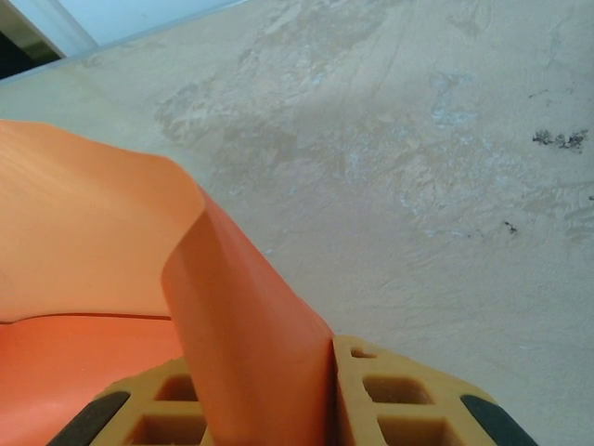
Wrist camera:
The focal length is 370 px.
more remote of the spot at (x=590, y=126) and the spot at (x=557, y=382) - The spot at (x=590, y=126)
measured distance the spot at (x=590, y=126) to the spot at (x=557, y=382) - 16.7 cm
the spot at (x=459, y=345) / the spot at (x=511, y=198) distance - 10.2 cm
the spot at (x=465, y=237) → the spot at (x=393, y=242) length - 4.5 cm
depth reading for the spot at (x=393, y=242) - 24.9 cm
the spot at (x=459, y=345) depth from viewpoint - 21.1 cm
